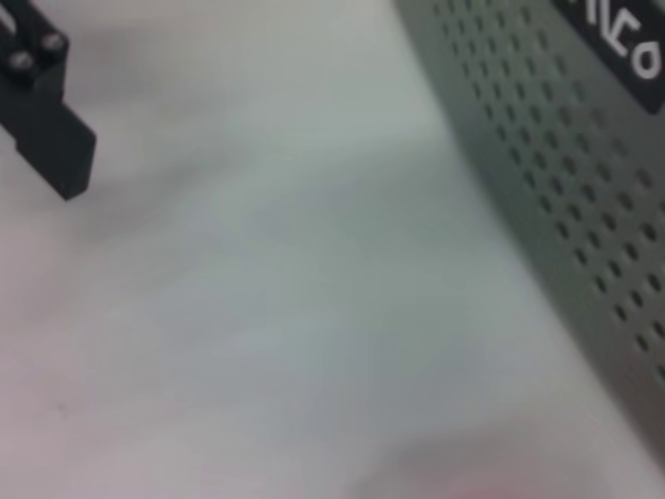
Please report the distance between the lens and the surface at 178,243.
241 millimetres
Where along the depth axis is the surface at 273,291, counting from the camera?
233 millimetres
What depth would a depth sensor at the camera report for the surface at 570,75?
170 millimetres
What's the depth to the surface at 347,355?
222 millimetres
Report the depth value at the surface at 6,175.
254 millimetres
